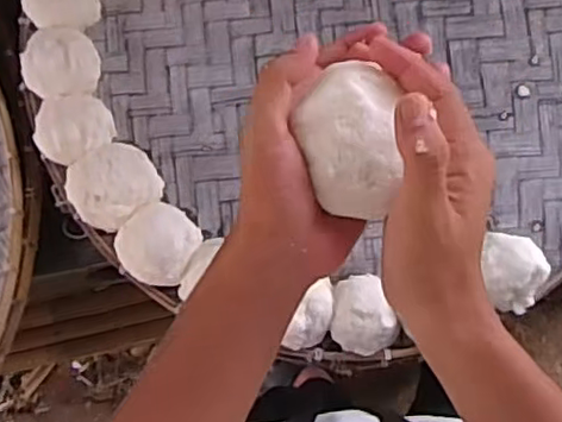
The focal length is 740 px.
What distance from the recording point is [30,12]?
82.7 centimetres

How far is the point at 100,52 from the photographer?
848 millimetres

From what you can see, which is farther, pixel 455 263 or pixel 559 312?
pixel 559 312

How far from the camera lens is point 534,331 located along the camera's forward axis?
1.41 meters

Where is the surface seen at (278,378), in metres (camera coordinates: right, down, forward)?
(-0.005, 0.305, 1.327)

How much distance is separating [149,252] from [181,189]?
3.86 inches

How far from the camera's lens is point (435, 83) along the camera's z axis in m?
0.40

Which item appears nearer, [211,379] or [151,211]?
[211,379]

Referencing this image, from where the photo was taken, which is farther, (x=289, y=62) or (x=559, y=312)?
(x=559, y=312)

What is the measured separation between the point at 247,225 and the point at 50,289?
742 millimetres

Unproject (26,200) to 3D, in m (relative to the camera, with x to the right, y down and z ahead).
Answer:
(-0.279, -0.011, 0.809)

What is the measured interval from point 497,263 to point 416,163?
444mm

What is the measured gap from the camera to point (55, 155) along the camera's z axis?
78.5 centimetres

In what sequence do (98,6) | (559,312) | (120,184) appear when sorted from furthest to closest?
(559,312) → (98,6) → (120,184)

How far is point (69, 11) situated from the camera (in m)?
0.82

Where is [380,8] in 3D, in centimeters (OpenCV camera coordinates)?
(11.0, -22.5, 84.1)

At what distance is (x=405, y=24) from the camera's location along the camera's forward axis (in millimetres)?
837

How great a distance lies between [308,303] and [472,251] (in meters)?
0.39

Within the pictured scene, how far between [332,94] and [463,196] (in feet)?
0.28

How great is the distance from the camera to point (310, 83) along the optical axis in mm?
412

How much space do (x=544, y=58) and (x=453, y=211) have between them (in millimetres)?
512

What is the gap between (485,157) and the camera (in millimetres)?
397

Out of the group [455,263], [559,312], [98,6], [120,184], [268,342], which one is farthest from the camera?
[559,312]
